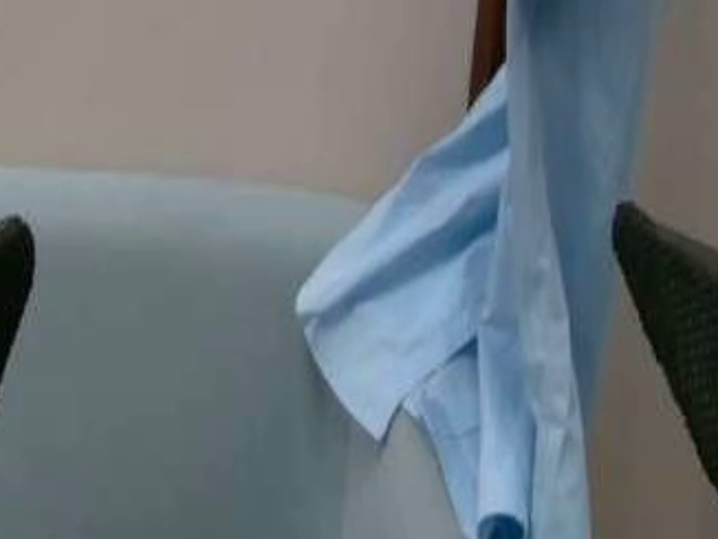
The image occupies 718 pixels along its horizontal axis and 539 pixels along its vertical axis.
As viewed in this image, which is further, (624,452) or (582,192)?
(624,452)

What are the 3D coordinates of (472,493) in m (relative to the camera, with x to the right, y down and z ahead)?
(0.083, 0.127, 0.558)

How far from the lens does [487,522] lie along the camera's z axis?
51.4cm

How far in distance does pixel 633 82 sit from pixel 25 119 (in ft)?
2.04

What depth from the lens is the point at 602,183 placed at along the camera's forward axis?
53.4 centimetres

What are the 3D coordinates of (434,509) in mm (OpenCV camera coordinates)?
(56, 138, 564)

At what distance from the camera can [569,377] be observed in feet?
1.66

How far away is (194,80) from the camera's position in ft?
2.57

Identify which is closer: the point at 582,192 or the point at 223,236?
the point at 582,192

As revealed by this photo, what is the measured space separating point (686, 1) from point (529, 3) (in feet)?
1.43

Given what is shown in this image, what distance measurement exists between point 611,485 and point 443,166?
427 mm

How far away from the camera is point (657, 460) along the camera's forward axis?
3.101 ft

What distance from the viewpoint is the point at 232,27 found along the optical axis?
0.78m

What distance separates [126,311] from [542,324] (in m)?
0.42

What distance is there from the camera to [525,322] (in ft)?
1.73

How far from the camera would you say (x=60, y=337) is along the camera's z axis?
72.2 cm

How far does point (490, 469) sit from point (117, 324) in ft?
1.33

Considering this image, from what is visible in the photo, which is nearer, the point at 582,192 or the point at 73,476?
the point at 582,192

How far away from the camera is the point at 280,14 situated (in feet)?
2.56

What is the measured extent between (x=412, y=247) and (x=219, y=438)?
0.26 metres

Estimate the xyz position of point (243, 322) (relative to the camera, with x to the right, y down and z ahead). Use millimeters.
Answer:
(-123, 41, 741)
